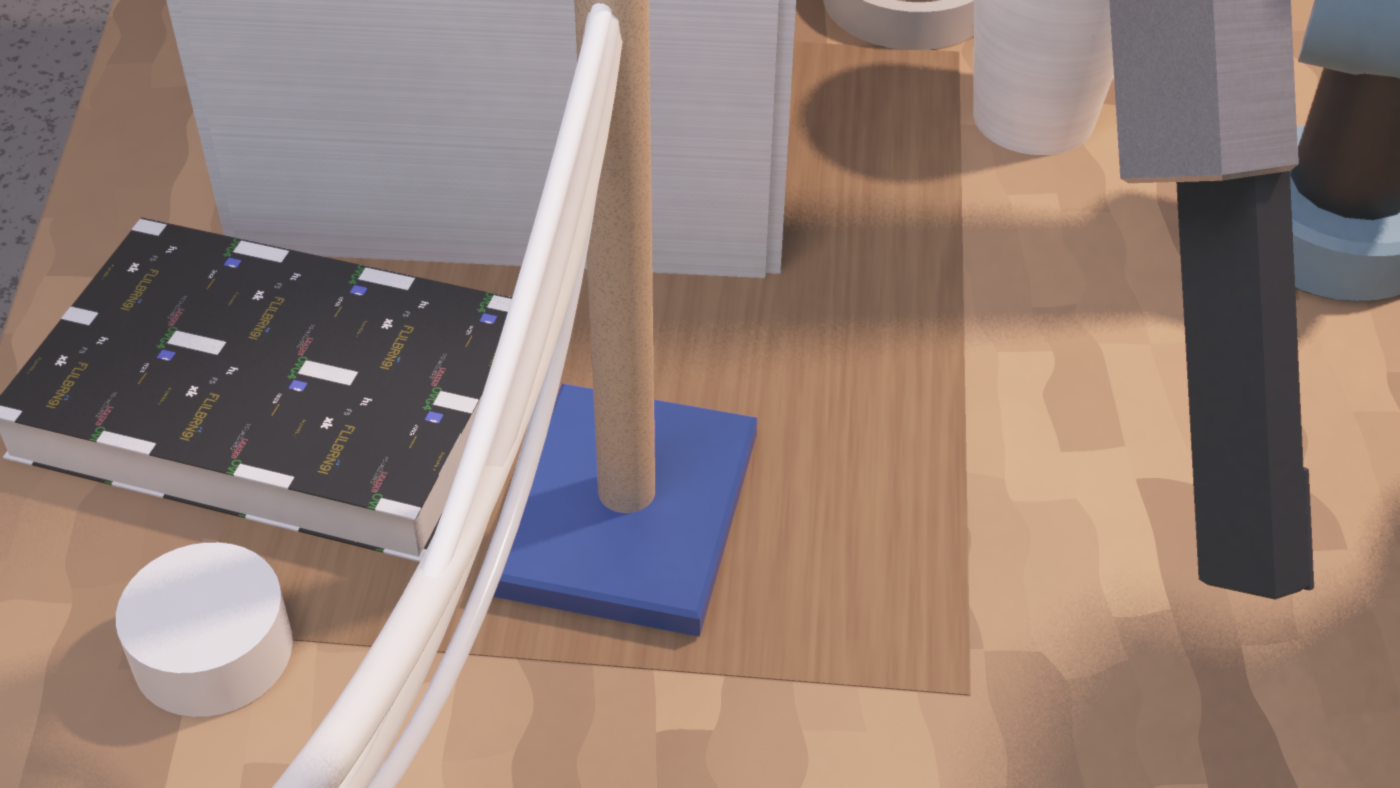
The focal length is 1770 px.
I'm trying to figure out how much farther back point column 1320, row 82 is than point column 81, row 699. Any idea?
=> The additional distance from the camera to point column 1320, row 82, beyond point column 81, row 699, is 124 millimetres.
I'm trying to figure out how much farther back point column 312, row 214 is than point column 293, row 704. Any idea?
=> The additional distance from the camera to point column 312, row 214, beyond point column 293, row 704, is 151 millimetres.
Checking: how far is the book located at column 262, row 386 from my camera right now?
=> In camera coordinates, the book located at column 262, row 386 has a depth of 723 millimetres.
How far away from the viewer does the cap located at column 205, row 629 sit?
=> From the lens, the cap located at column 205, row 629 is about 638 millimetres away.
From where this photo was taken, how far away is point column 1204, row 642?
=> The estimated depth of point column 1204, row 642 from the camera is 673 millimetres.
Is it more than 500 millimetres from the camera to point column 572, row 407?
=> Yes.
